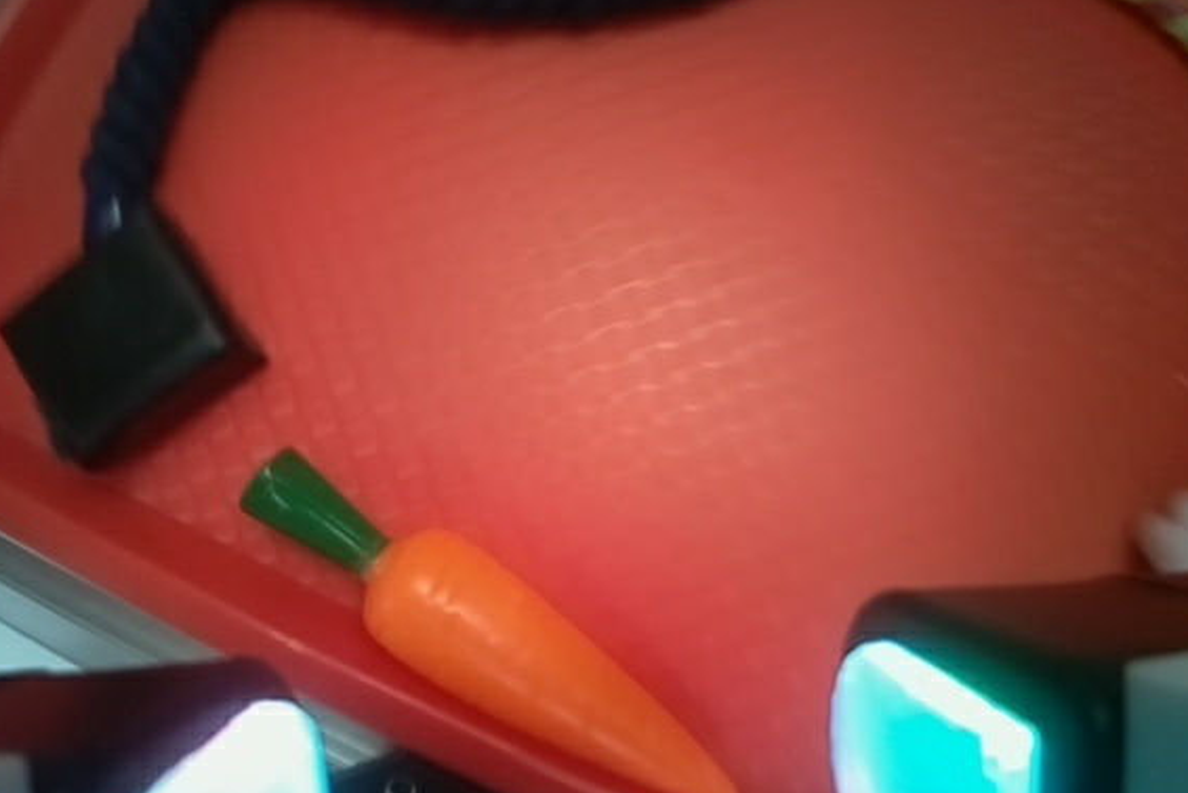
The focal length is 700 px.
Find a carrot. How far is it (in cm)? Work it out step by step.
Pixel: (451, 613)
Edge pixels: (459, 697), (533, 592)
Size in the image = √((533 − 459)² + (697 − 592)²) = 128 px
Actual size ≈ 2.6 cm
Distance = focal length × actual size ÷ size in the image = 700 × 2.6 ÷ 128 = 14.2 cm
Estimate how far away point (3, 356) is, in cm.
15.6
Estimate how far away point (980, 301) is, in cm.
16.4
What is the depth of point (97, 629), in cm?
14.9
